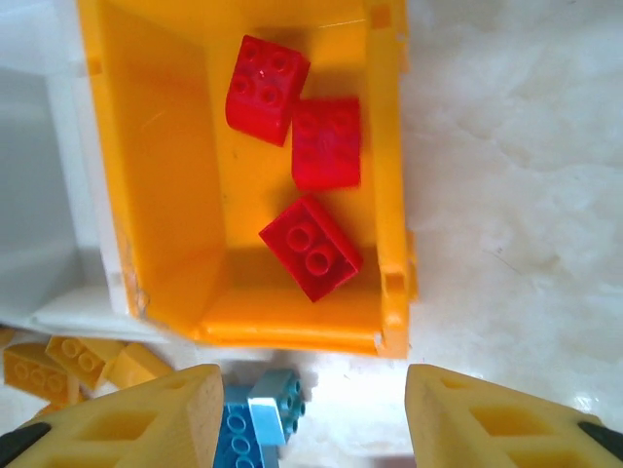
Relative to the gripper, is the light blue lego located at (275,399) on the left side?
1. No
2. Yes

2

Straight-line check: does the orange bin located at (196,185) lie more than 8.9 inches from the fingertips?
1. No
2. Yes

1

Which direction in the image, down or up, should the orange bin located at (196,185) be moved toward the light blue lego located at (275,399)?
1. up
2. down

2

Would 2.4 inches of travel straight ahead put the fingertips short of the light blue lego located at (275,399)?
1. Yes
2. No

1

